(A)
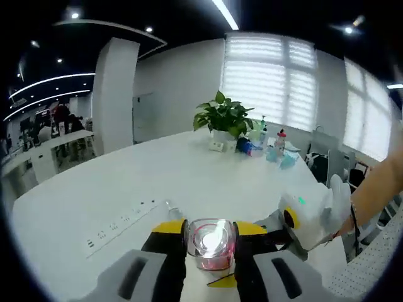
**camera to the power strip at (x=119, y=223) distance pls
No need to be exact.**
0.25 m

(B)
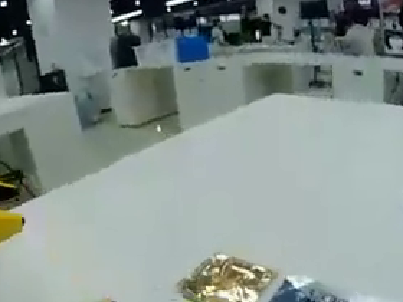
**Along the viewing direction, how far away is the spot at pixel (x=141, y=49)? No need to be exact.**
3.42 m

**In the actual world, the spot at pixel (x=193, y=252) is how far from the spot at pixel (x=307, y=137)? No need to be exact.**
0.39 m

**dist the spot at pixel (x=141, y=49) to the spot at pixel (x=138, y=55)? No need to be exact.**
0.09 m

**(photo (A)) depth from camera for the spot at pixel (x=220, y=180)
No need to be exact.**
0.50 m

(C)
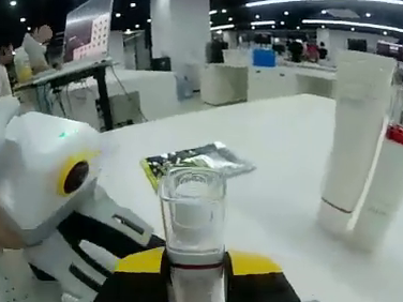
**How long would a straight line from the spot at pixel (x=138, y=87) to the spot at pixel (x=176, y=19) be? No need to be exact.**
3.25 m

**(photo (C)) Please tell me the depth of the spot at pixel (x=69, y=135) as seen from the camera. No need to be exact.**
0.11 m

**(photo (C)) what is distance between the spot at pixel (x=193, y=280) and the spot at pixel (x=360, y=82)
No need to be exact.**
0.20 m

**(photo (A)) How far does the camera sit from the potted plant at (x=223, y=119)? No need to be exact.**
0.79 m

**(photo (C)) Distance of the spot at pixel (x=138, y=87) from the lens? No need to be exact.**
1.96 m

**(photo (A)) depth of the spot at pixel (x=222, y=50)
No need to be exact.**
1.77 m

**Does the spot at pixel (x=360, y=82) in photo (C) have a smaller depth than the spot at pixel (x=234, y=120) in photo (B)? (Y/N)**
Y

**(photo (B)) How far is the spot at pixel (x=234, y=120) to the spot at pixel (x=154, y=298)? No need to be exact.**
0.58 m

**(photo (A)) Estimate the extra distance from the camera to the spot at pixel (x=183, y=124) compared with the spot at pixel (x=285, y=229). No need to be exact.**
2.34 m

